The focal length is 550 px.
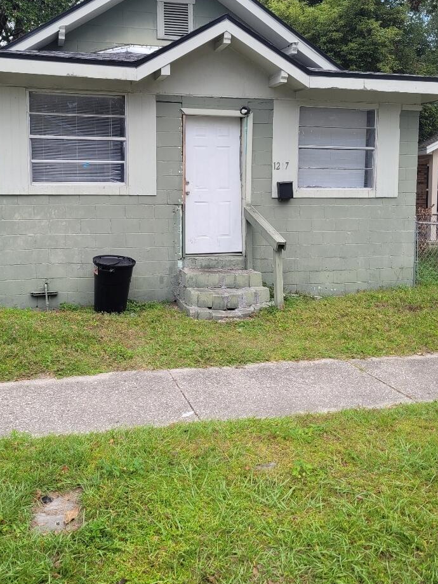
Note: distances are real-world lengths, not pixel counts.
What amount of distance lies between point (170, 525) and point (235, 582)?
0.47 meters

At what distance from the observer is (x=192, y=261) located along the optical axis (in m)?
8.57

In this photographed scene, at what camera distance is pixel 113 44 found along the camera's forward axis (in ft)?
31.4

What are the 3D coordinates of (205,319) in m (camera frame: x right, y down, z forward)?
(-0.18, 0.37, 7.56)

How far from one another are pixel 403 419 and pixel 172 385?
6.61 ft

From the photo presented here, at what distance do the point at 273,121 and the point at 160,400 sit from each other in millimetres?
5488

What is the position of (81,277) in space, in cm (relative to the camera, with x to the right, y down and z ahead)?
(-202, -22, 808)

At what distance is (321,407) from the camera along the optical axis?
15.4ft

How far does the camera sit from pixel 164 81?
26.4 ft

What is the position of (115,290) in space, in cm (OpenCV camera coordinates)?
(-141, -3, 754)

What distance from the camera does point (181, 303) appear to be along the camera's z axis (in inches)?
318

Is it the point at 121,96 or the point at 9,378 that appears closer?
the point at 9,378

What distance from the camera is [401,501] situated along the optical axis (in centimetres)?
308

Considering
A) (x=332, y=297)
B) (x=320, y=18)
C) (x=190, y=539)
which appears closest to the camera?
(x=190, y=539)

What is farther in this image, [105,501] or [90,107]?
[90,107]

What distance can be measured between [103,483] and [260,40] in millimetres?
6838

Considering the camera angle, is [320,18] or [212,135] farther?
[320,18]

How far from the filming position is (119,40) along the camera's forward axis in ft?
31.6

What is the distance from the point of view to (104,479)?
3239 mm

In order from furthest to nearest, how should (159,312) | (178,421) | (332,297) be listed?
(332,297)
(159,312)
(178,421)

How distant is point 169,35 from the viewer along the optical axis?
32.3ft

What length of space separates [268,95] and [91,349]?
5021 millimetres

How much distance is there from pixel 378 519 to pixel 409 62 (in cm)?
2064
